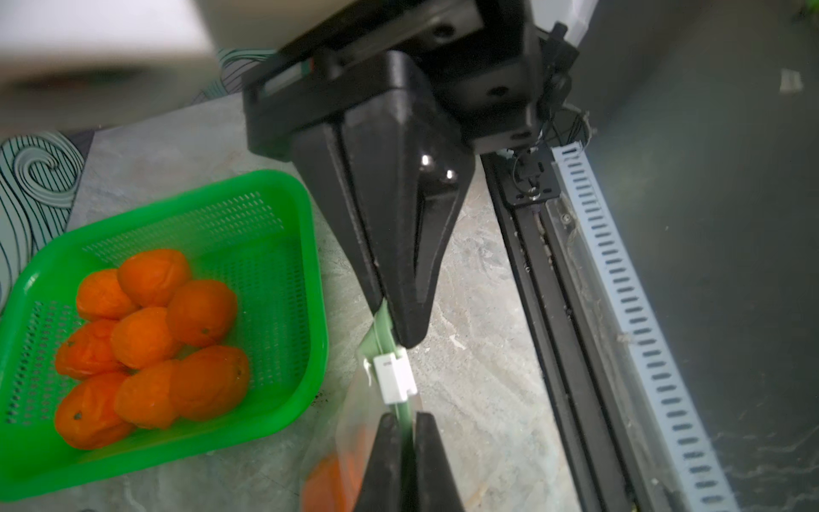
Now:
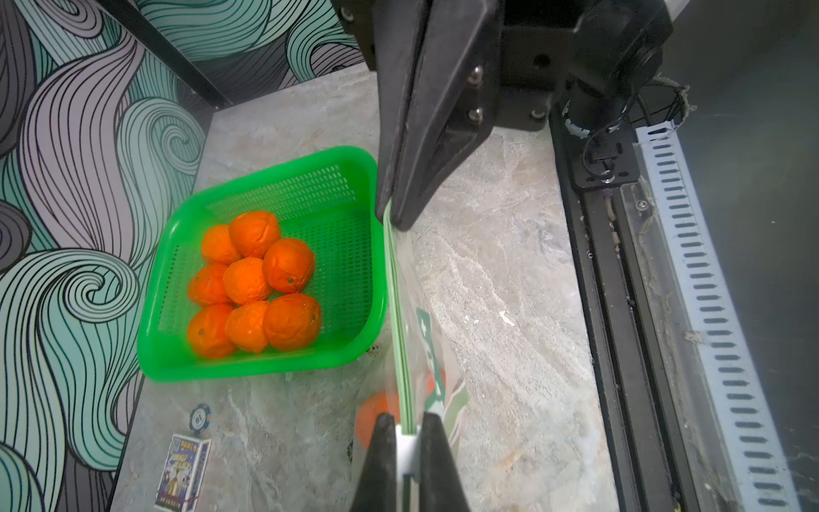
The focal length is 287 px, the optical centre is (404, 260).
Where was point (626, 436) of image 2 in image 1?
[581, 446]
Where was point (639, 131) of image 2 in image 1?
[554, 151]
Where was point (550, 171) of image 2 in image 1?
[482, 190]
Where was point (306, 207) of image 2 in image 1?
[223, 240]
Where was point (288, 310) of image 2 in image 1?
[204, 370]
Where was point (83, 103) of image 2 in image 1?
out of view
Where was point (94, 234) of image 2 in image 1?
out of view
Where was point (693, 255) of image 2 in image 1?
[613, 262]
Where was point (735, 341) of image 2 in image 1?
[656, 337]
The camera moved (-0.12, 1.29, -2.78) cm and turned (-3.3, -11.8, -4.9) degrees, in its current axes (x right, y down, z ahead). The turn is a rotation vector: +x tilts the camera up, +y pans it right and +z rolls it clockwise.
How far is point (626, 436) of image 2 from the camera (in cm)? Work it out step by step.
In image 1: (581, 446)
Lens distortion: small, but non-square pixels can throw off triangulation
Estimated depth ≈ 29.4 cm
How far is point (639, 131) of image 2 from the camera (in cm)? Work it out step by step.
In image 1: (554, 151)
Lens distortion: small
Without the rotation = (554, 151) rotated by (3.3, 11.8, 4.9) degrees = (657, 132)
Parallax in x = 657 − 639 = 18 px
Pixels from centre = 657 − 404 = 253 px
Depth = (focal length × move right − pixels from centre × move ahead) ÷ parallax = (287 × (-0.12) − 253 × (-2.78)) ÷ 18 = (-34.44 − (-703.34)) ÷ 18 = 668.9 ÷ 18 = 37.2 cm
